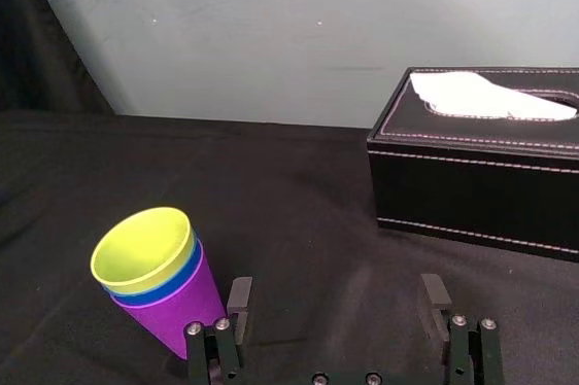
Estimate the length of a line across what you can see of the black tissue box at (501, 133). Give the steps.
Physical span: about 15.0 cm
Endpoints: (501, 68), (501, 247)
Span in the image = 247 - 68 = 179 px
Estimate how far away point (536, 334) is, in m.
0.26
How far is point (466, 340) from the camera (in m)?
0.14
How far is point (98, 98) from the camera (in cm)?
97.0
